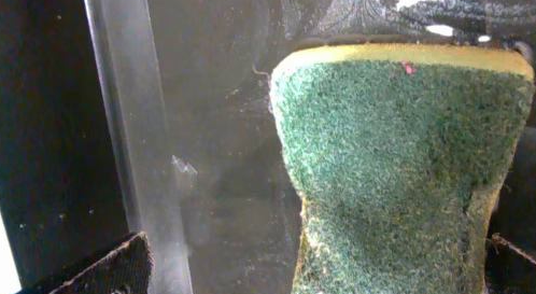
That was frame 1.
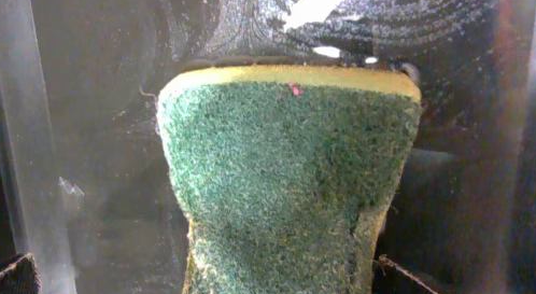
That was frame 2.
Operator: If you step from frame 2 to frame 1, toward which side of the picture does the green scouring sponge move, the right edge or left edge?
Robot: Right edge
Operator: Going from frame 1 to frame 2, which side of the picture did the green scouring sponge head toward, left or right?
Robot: Left
